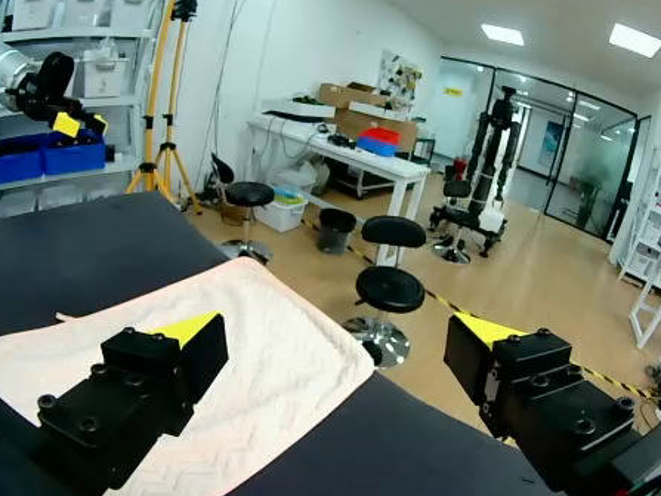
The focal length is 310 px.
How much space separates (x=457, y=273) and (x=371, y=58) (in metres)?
2.476

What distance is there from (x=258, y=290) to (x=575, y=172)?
14.065 feet

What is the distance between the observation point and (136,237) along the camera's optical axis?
2.011 feet

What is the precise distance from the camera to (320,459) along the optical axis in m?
0.292

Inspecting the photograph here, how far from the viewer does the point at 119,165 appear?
1.550 metres

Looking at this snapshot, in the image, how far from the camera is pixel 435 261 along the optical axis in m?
2.300

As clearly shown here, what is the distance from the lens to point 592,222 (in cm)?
303.0

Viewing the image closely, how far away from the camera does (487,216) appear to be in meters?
2.458

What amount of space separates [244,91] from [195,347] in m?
2.537

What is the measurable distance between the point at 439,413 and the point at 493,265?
2.329 metres

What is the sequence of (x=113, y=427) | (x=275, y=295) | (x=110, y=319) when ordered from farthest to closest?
1. (x=275, y=295)
2. (x=110, y=319)
3. (x=113, y=427)

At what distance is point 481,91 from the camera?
364.4 centimetres

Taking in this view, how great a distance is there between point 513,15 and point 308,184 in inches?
105.71

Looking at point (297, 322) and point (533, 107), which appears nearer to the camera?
point (297, 322)

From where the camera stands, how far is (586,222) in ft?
10.165

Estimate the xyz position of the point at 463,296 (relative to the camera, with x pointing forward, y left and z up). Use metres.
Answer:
(1.941, -0.883, -0.343)

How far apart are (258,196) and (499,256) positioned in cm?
212.1

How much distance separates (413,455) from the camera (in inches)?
12.06

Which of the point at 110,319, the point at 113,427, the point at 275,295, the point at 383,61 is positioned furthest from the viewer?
the point at 383,61

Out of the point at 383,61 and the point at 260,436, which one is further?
the point at 383,61

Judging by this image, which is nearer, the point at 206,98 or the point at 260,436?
the point at 260,436

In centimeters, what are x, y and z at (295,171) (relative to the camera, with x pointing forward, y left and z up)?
(266.3, 31.4, 67.0)

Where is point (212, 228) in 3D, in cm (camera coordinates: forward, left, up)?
(210.1, 83.9, 12.3)
